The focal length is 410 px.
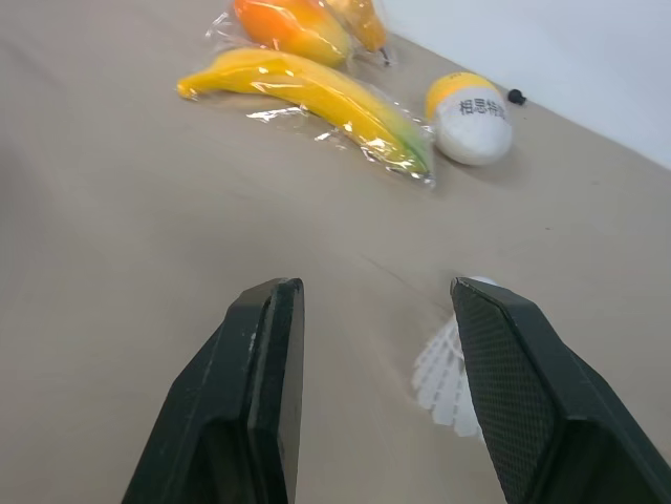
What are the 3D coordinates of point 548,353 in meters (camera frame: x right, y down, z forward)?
(0.034, 0.016, 0.067)

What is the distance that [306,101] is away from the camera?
1.018 feet

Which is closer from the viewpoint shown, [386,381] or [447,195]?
[386,381]

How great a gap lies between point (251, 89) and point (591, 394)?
12.01 inches

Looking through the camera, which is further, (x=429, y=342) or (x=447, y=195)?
(x=447, y=195)

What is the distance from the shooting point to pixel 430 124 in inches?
12.72

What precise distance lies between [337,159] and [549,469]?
27.2cm

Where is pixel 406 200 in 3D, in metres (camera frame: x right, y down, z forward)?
(0.049, -0.039, 0.295)

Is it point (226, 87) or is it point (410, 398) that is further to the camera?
point (226, 87)

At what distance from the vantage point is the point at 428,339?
0.204 m

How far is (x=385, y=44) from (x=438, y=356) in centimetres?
38.1

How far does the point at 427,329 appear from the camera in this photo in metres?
0.208

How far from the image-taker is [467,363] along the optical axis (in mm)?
96

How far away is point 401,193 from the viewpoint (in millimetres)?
299

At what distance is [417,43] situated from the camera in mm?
510

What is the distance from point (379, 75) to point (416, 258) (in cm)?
25.1

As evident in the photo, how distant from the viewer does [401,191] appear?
0.987 feet

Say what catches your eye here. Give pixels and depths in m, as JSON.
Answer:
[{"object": "shuttlecock", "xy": [446, 381], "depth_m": 0.188}]
